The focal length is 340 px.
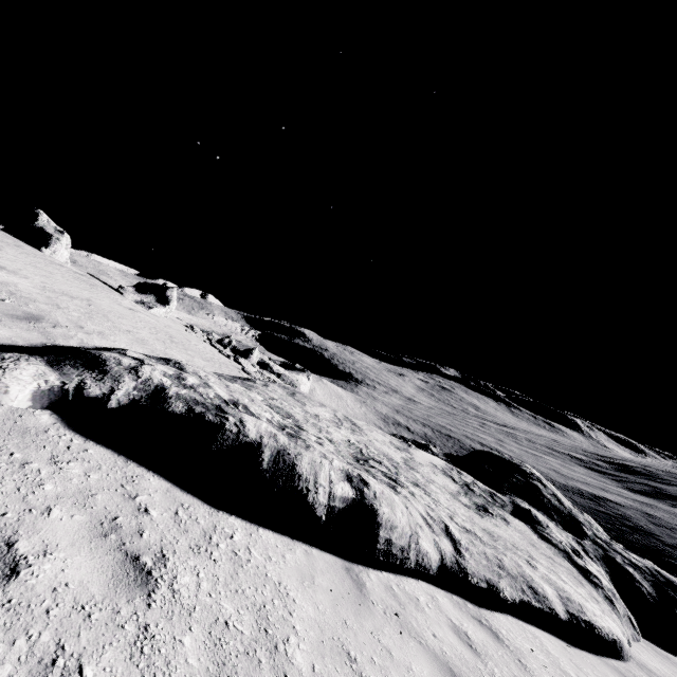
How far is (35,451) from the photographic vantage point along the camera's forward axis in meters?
3.80

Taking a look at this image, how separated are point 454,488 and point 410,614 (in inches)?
330

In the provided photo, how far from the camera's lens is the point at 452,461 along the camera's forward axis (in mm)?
16922

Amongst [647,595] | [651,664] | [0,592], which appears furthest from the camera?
[647,595]

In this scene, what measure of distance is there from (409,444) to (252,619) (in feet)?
43.7

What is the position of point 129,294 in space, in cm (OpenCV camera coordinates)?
(-1387, -291, 2247)

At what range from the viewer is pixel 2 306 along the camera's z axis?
23.3 feet

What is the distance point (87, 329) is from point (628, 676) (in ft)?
48.6

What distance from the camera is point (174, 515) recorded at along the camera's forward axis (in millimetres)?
4078

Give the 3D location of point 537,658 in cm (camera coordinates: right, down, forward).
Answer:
(341, 548, 579)

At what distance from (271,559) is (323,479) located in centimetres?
162

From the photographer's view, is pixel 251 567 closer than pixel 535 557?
Yes

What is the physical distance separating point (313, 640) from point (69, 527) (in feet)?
8.72

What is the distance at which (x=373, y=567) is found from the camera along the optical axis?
5.65 meters

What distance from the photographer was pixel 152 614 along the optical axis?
112 inches

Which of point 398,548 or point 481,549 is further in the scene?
point 481,549

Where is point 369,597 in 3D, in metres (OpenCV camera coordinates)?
(0.44, 3.65, 4.77)

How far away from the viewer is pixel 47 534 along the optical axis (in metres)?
2.97

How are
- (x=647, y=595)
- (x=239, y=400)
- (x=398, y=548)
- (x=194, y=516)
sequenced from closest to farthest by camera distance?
(x=194, y=516), (x=398, y=548), (x=239, y=400), (x=647, y=595)

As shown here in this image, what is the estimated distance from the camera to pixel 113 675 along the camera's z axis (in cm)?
230

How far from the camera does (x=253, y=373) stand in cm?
2114

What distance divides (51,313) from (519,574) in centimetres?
1299
